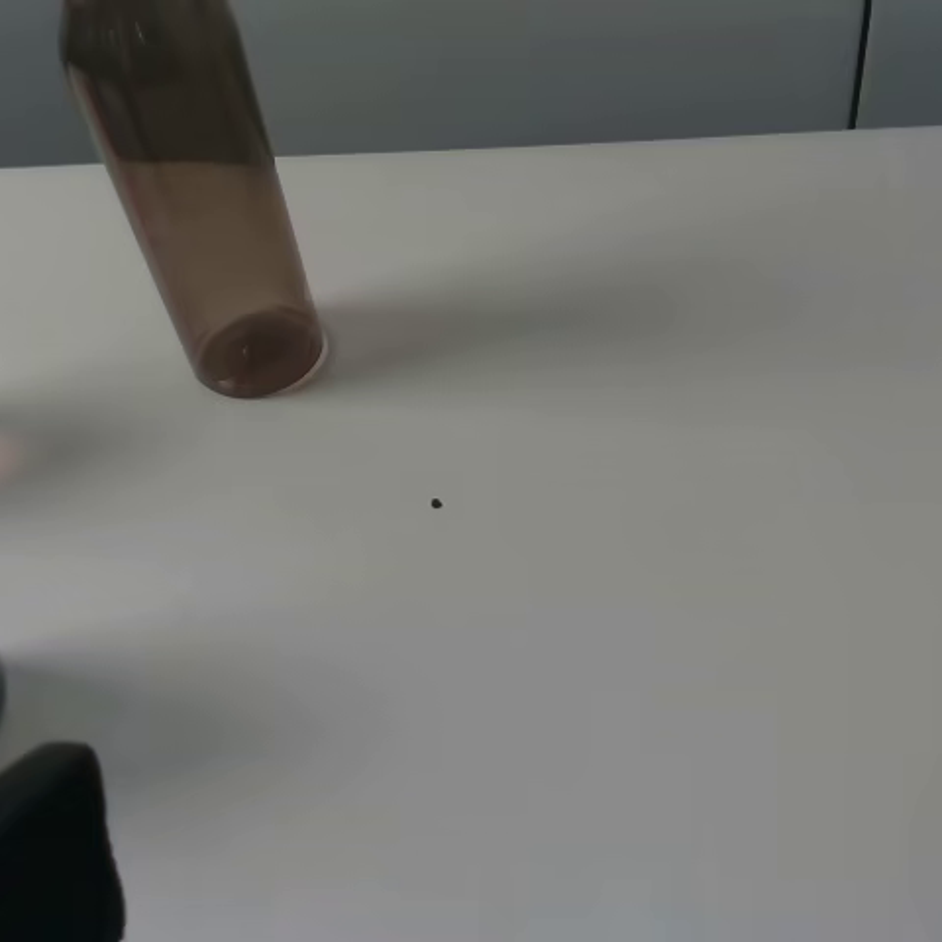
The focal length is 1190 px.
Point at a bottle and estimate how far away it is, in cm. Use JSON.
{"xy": [195, 187], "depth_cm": 47.0}
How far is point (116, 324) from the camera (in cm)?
59.4
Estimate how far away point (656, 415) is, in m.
0.52
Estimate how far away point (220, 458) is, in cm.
52.1
